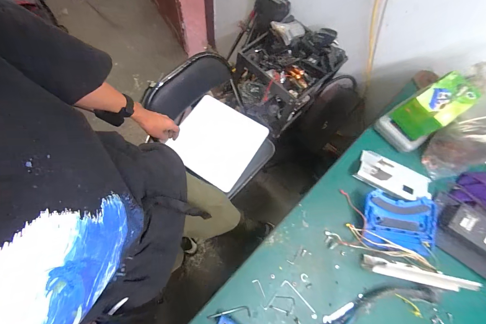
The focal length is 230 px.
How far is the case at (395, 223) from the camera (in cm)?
63.4
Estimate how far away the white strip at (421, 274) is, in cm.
55.9
